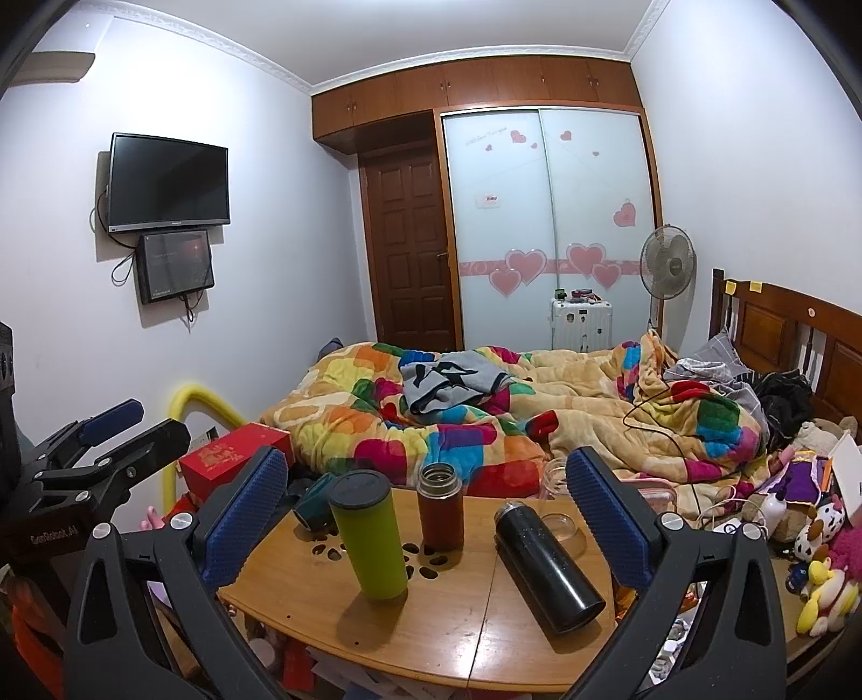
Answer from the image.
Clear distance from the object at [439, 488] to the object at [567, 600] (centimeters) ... 4.7
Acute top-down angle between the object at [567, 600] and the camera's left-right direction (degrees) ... 73
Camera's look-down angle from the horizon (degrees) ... 15
